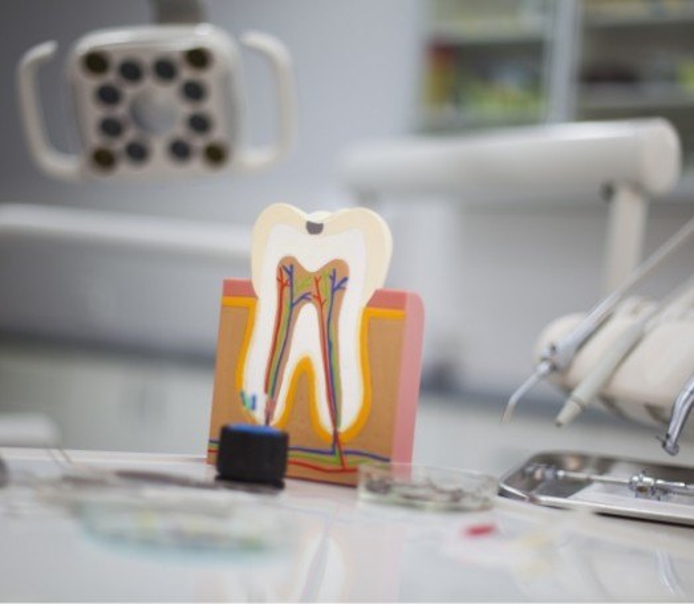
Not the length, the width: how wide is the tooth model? 13.9 cm
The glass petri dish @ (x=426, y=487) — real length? 8.6 cm
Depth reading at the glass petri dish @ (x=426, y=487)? 104.3 cm
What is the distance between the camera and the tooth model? 113.0 cm
